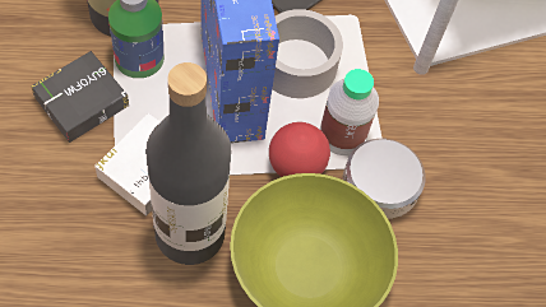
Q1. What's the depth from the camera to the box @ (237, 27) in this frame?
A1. Approx. 30.9 in.

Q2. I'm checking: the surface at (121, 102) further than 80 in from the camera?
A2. No.

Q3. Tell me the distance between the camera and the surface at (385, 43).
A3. Approx. 40.7 in.

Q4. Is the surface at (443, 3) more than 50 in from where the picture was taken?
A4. No.

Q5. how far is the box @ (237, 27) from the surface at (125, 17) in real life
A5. Approx. 6.8 in.

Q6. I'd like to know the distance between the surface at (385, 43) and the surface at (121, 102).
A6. Approx. 13.1 in.

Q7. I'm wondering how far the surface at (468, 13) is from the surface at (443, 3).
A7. Approx. 6.6 in.

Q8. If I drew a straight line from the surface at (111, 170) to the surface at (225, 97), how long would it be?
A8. Approx. 5.9 in.

